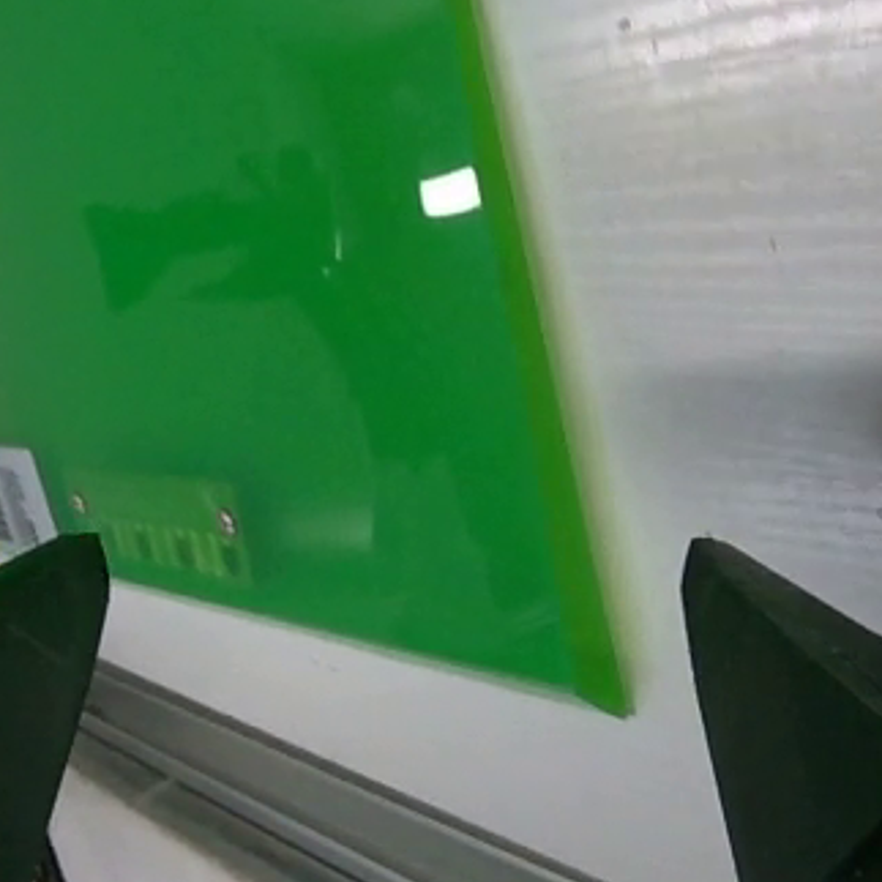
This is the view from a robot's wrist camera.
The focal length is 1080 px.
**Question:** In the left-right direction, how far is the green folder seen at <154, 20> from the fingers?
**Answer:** left 2.3 inches

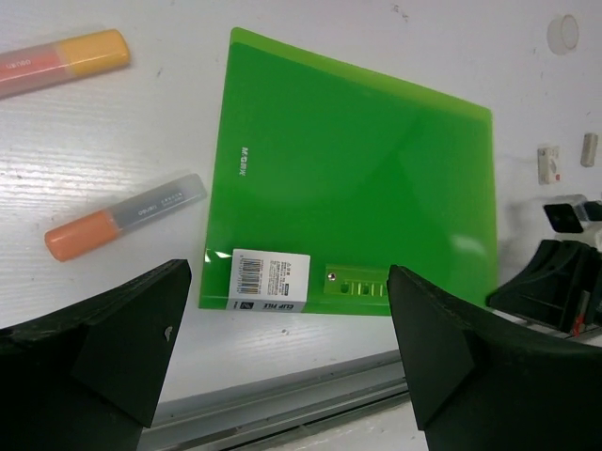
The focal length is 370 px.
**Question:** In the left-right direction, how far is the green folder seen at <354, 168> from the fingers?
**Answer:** right 2.3 inches

